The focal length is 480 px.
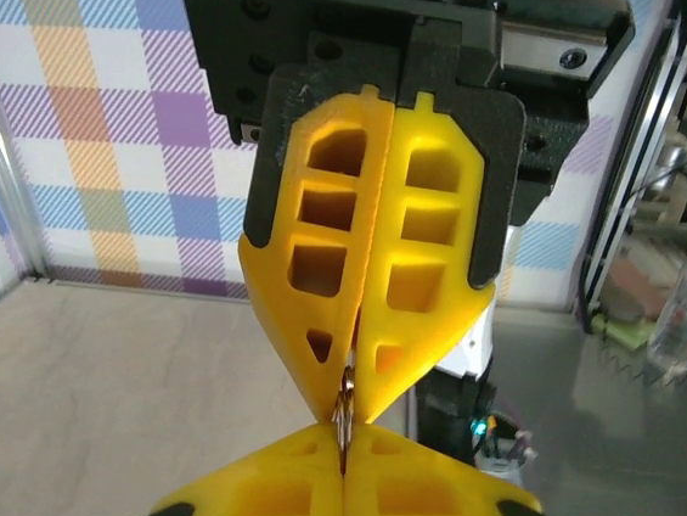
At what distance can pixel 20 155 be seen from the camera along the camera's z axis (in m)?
0.834

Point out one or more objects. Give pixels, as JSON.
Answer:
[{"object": "keyring", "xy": [343, 405]}]

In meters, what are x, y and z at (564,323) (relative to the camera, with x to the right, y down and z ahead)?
(0.382, 0.112, 0.821)

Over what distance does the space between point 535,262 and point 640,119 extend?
26.6cm

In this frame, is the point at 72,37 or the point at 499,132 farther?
the point at 72,37

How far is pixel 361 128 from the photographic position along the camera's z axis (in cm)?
9.4

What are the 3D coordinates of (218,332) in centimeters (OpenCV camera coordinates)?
(-20.4, 12.2, 77.2)

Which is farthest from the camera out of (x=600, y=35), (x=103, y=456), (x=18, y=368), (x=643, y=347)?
(x=643, y=347)

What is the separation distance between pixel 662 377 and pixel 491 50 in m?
0.787

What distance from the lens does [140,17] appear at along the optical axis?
698 millimetres

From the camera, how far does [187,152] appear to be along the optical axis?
79.9 cm

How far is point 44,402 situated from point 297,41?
27.64 inches

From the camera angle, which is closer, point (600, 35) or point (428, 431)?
point (600, 35)

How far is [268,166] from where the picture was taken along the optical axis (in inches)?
3.68

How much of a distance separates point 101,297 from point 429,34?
877mm

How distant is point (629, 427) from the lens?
0.629 meters

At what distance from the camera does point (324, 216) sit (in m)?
0.098

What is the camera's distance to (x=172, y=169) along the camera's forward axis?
0.818 metres
